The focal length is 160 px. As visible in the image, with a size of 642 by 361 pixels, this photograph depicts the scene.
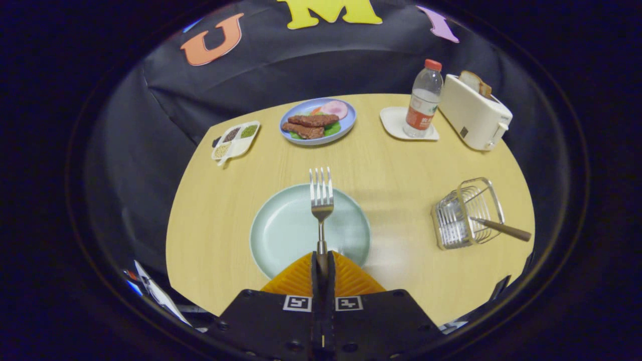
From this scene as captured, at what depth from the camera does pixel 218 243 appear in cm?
28.5

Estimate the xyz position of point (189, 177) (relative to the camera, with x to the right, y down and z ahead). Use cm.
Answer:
(-48.7, -2.9, 42.1)

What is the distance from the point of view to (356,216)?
0.863 ft

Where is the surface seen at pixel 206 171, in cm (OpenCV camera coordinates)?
(-38.3, -4.8, 41.3)

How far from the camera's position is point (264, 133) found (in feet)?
1.47

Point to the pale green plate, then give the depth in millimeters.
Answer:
(286, 230), 274 millimeters

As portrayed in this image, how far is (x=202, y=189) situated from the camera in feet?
1.24

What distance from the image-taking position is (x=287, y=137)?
370mm

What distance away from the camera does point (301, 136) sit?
371 mm

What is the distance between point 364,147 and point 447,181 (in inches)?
8.17

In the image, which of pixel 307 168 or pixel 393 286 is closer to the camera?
pixel 393 286

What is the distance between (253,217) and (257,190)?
73 millimetres

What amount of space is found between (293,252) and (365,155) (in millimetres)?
266

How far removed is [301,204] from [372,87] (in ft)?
1.95

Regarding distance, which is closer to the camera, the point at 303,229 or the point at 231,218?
the point at 303,229

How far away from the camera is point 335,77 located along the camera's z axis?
0.49 meters

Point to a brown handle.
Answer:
(504,229)

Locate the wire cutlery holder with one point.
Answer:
[468,213]

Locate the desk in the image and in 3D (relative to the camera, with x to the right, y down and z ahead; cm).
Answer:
(402, 165), at (16.0, -4.5, 31.2)

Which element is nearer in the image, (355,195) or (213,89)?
(355,195)

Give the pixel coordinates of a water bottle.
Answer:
(424,100)

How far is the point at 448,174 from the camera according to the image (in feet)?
0.91

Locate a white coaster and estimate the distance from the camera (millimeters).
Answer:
(396, 123), 372 millimeters
